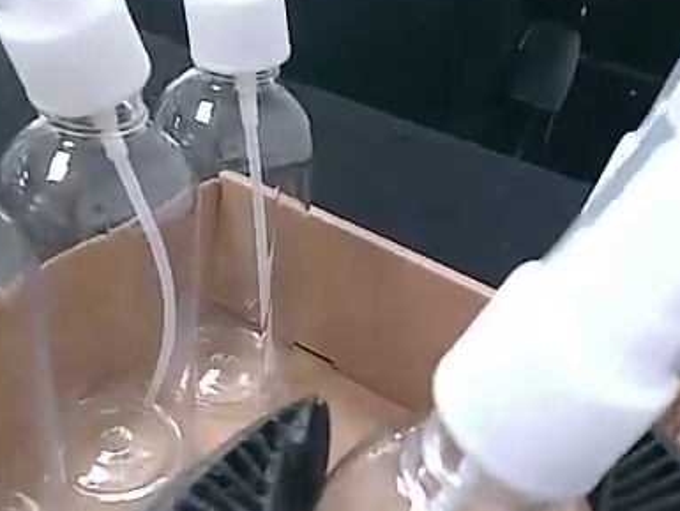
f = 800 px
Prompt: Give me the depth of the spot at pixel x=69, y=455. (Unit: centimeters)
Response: Approximately 21.8 cm

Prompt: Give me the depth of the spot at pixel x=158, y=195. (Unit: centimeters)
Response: Approximately 17.6 cm

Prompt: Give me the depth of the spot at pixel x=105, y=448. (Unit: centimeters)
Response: Approximately 22.0 cm

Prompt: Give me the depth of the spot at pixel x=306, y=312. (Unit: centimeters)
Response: Approximately 24.7 cm

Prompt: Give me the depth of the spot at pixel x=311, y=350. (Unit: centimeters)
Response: Approximately 25.5 cm

